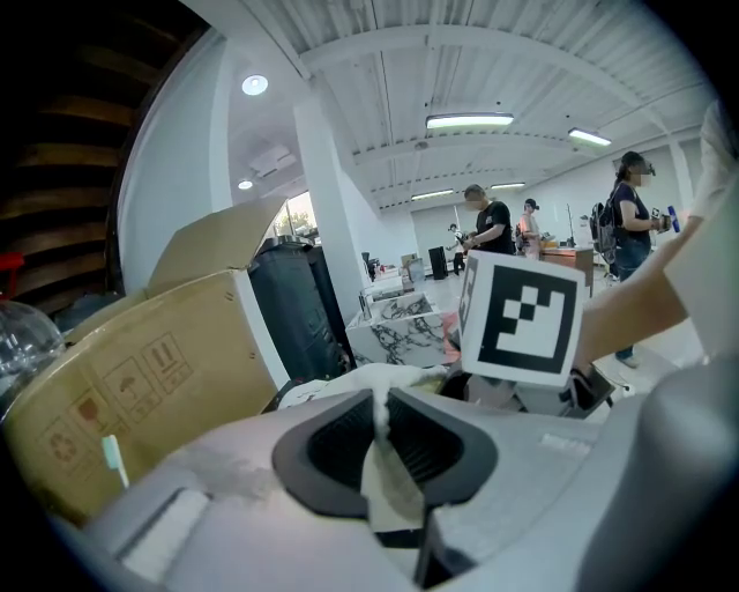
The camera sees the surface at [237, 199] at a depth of 3.53 m.
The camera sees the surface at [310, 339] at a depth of 0.89 m.
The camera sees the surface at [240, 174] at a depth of 2.90 m.
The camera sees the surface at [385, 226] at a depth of 4.92 m.
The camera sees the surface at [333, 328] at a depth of 1.38 m.
